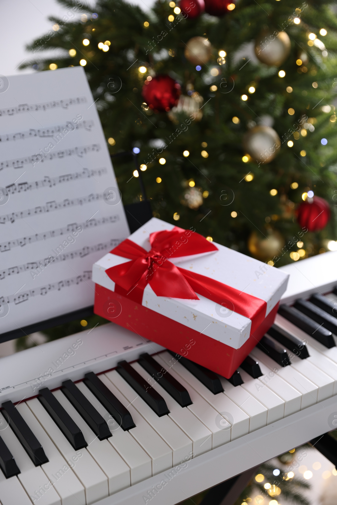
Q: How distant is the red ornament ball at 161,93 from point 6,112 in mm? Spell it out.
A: Three hundred forty-one millimetres
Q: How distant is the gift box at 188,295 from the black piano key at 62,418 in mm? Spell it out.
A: One hundred sixty millimetres
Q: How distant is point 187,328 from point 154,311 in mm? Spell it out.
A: Thirty-eight millimetres
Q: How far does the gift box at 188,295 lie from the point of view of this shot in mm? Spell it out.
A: Five hundred ninety-four millimetres
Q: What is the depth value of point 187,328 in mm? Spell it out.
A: Five hundred ninety-eight millimetres
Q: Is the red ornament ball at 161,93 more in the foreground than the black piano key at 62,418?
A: No
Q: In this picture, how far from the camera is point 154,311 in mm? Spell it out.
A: Six hundred thirteen millimetres
